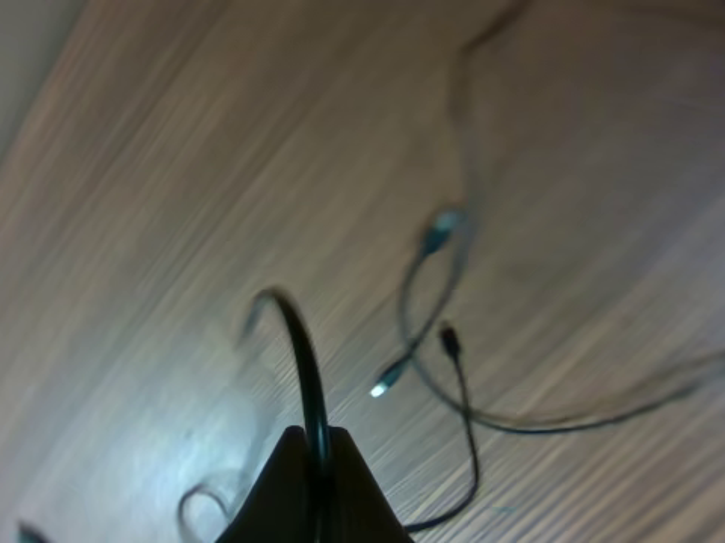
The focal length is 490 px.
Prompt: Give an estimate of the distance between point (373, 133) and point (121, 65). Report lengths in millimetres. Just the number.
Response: 246

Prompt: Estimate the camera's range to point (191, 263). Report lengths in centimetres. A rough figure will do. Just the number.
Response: 41

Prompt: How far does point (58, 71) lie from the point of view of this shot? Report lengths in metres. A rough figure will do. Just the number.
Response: 0.44

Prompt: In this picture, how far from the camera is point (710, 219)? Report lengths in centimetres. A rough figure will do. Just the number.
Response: 31

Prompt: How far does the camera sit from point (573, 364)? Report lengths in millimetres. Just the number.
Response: 334

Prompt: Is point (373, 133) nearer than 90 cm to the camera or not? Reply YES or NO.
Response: YES

